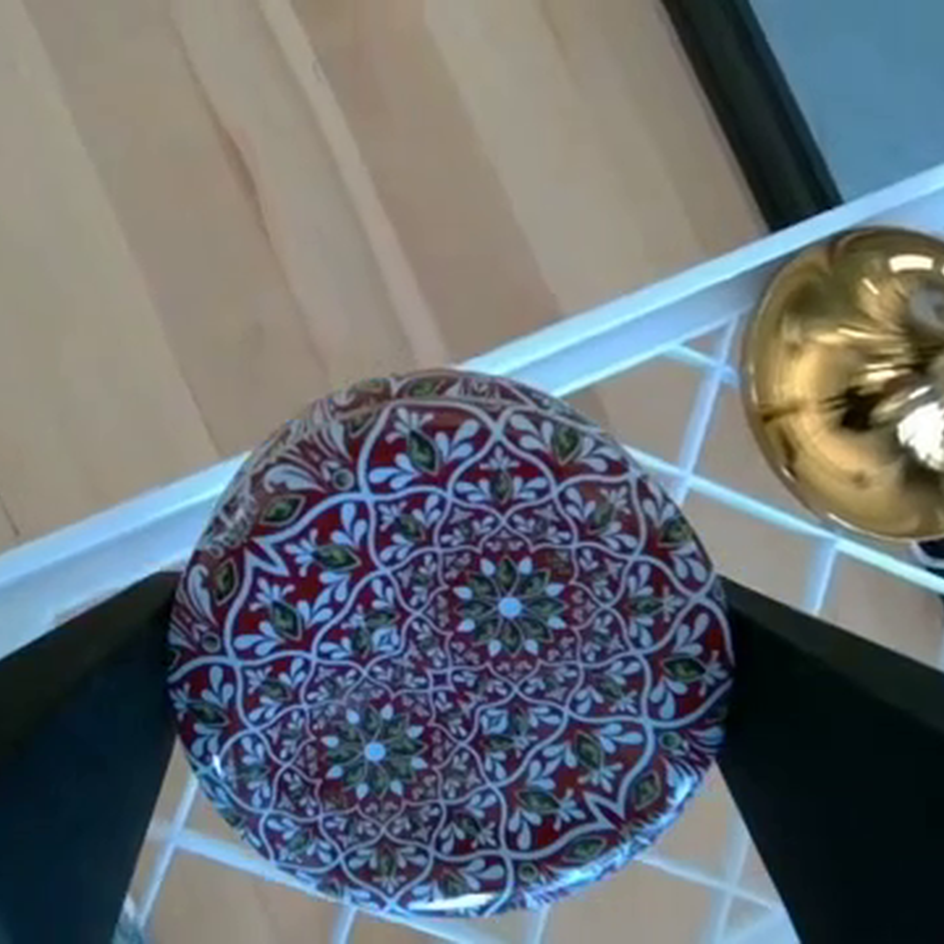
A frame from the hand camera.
Question: Width of the red patterned bowl greater than 0.08m?
Answer: No.

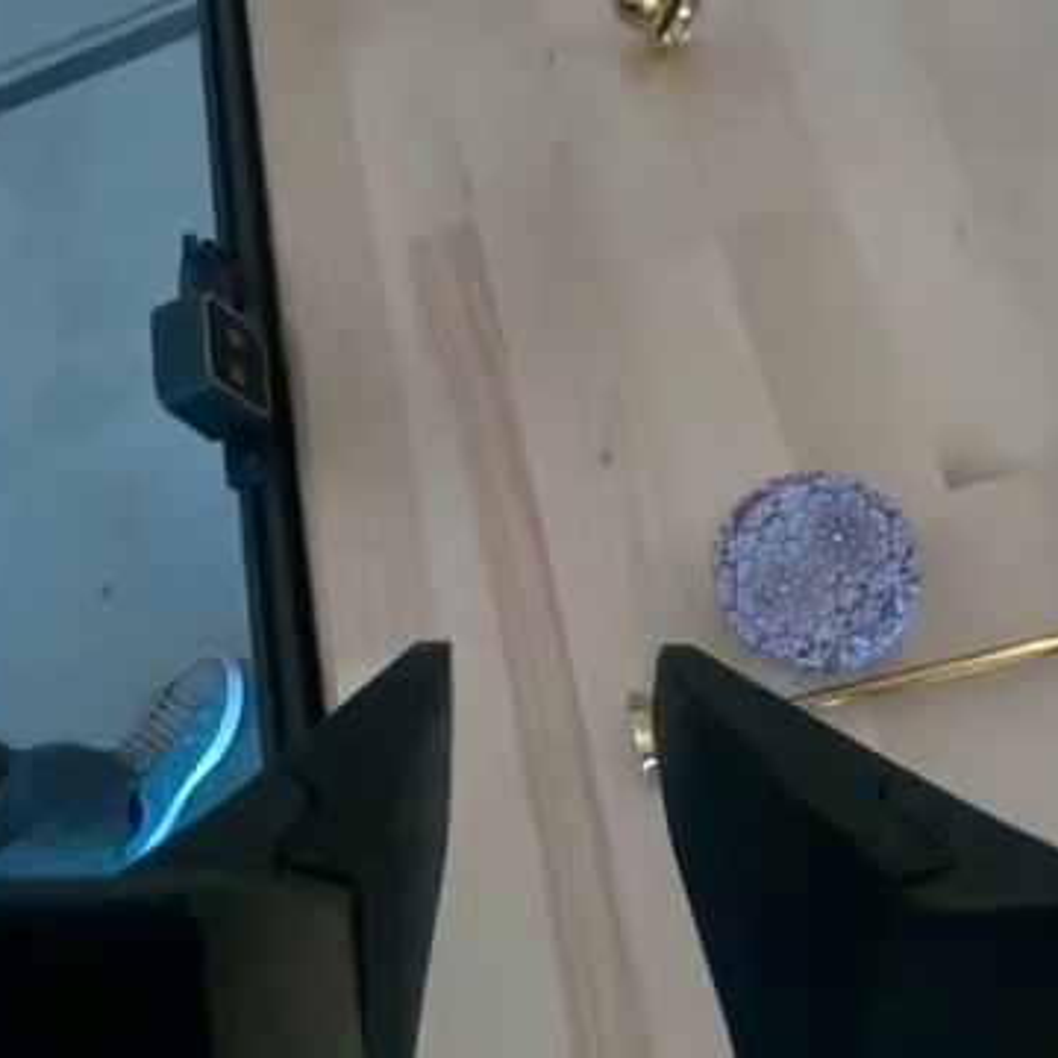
Question: Width of the small blue patterned tin greater than 0.026m?
Answer: Yes.

